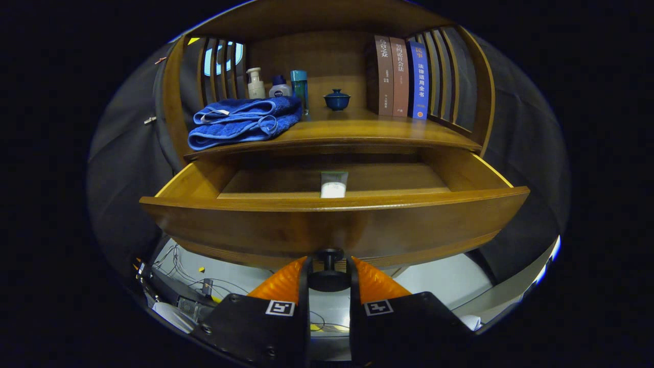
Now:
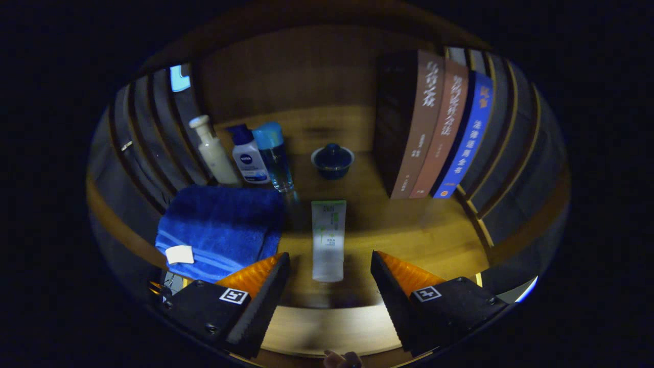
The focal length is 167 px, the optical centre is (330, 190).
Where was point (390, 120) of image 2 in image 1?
[371, 73]
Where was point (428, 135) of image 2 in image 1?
[390, 70]
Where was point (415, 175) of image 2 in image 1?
[388, 93]
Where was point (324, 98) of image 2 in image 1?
[334, 71]
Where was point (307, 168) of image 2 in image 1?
[321, 108]
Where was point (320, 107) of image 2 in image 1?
[331, 76]
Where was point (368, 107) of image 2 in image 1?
[361, 76]
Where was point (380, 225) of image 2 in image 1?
[372, 117]
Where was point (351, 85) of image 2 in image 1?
[350, 64]
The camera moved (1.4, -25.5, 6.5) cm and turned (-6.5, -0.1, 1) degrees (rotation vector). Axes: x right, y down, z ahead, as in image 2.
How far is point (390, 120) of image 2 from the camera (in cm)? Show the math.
In image 1: (371, 73)
Lens distortion: too large to triangulate
Depth ≈ 19.7 cm
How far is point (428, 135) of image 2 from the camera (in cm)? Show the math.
In image 1: (390, 70)
Lens distortion: too large to triangulate
Depth ≈ 14.8 cm
